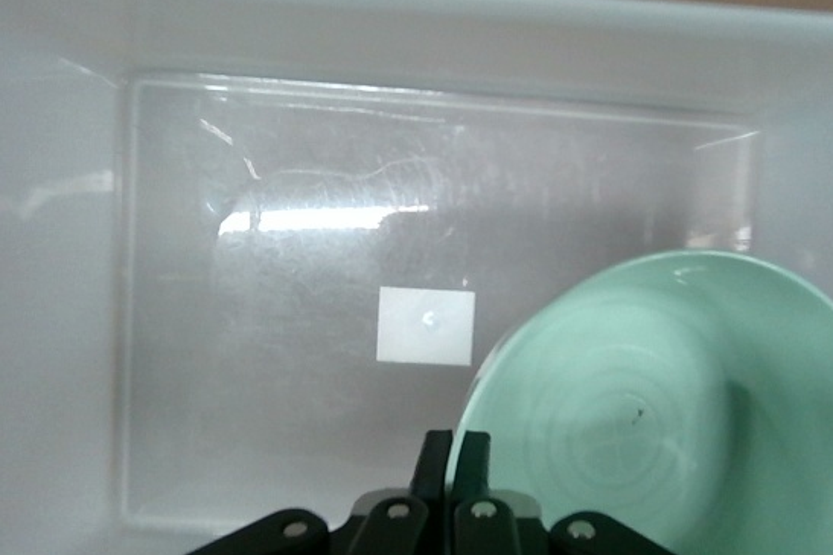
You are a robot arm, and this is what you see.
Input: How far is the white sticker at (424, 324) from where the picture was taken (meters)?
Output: 0.280 meters.
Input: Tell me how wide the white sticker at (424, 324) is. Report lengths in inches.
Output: 1.8 inches.
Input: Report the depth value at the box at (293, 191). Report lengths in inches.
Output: 10.8 inches.
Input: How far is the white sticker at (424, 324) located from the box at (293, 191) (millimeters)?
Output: 87 millimeters.
